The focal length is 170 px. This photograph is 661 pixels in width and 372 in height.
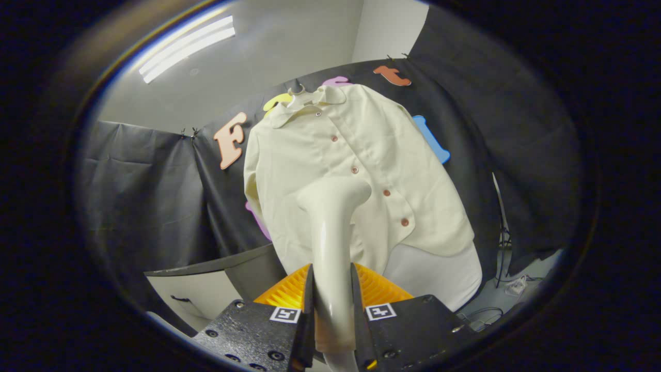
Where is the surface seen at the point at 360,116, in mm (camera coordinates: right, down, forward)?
(64, -219, 381)

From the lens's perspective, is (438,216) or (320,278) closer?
(320,278)

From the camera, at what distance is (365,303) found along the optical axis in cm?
7.8

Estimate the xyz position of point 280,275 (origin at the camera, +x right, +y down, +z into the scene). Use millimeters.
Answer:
(-106, 187, 285)

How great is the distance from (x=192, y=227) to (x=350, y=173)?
761 mm

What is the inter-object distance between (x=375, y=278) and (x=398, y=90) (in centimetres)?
105.2

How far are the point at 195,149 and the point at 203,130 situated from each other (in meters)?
0.167

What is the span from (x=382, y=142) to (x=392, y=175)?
0.304ft

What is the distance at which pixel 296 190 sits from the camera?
13.35 inches

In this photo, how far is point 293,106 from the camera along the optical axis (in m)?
0.414

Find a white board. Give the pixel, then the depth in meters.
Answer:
(439,274), 0.240 meters

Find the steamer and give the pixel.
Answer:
(330, 217)

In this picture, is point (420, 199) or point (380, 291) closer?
point (380, 291)

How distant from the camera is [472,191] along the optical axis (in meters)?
0.593

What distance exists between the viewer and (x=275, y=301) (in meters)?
0.078

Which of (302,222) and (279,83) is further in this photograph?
(279,83)

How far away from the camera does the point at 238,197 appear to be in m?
0.737

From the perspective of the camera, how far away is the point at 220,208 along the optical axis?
28.55 inches

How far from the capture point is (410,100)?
2.428 ft

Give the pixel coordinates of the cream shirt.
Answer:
[335, 175]
